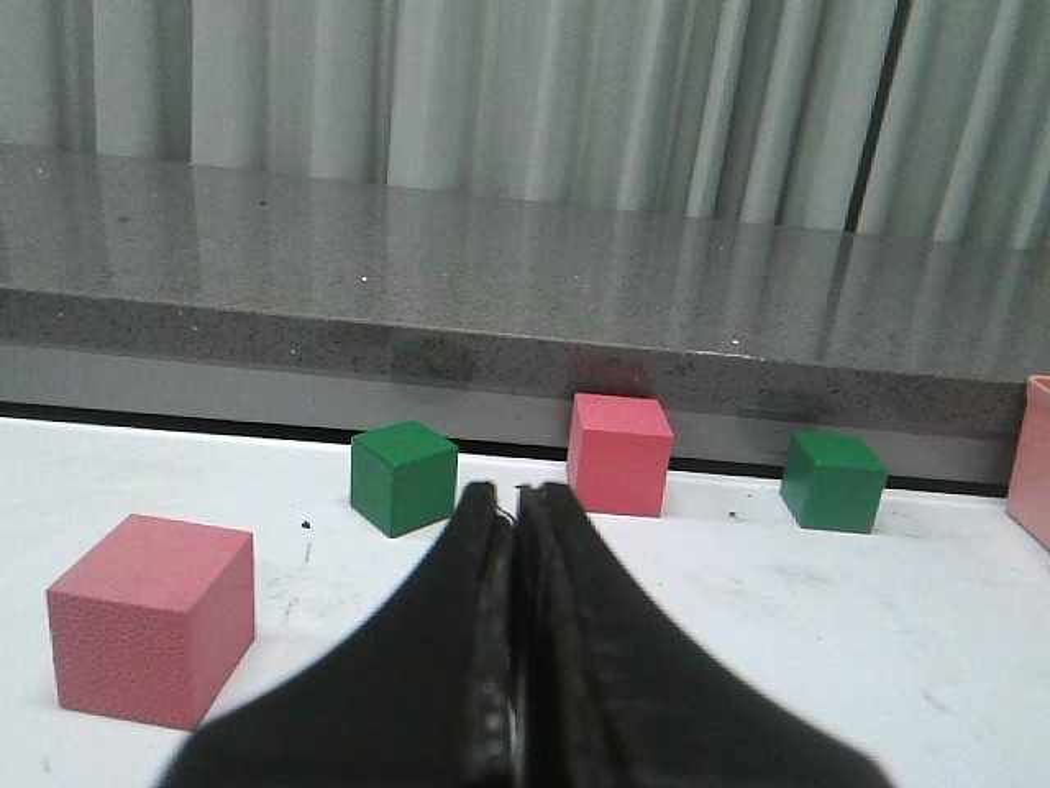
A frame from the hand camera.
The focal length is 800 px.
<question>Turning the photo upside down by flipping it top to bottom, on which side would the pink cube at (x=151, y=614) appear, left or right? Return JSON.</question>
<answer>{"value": "left"}</answer>
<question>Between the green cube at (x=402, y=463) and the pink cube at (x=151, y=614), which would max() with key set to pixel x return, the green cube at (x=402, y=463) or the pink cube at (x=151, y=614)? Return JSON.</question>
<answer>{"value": "the green cube"}</answer>
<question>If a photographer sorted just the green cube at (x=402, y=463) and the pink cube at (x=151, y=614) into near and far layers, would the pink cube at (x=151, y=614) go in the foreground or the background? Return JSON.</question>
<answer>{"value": "the foreground"}</answer>
